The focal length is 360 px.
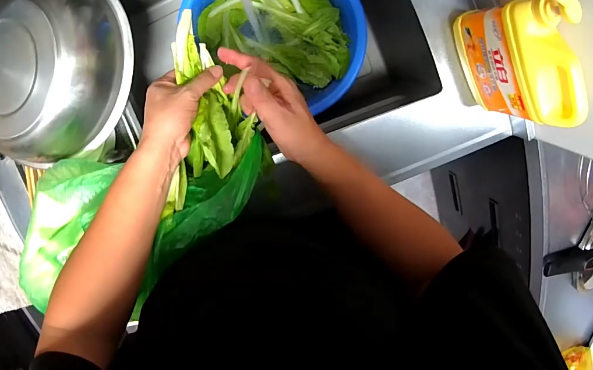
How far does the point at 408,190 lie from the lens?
1446 millimetres

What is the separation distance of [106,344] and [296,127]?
0.986 ft

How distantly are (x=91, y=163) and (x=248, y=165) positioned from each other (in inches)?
9.07

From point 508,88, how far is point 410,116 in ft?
0.548

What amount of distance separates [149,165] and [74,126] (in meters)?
0.183

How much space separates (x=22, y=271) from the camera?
0.438 m

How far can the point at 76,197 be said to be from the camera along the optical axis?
0.416 m

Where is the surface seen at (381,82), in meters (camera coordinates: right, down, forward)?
(0.175, -0.201, 0.685)

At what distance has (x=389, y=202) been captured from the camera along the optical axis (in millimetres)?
396

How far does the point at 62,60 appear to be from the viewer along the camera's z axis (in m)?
0.360

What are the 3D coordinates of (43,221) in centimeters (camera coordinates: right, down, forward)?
(-36.2, 5.5, 42.3)

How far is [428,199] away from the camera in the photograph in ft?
4.726

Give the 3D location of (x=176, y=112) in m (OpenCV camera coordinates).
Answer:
(-0.131, -0.081, 0.374)

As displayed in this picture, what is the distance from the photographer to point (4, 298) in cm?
55.1

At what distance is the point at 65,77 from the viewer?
37.2cm

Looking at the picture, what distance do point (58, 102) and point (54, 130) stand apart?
0.046 metres

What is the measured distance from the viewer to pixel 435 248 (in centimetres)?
35.6

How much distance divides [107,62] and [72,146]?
0.141 m
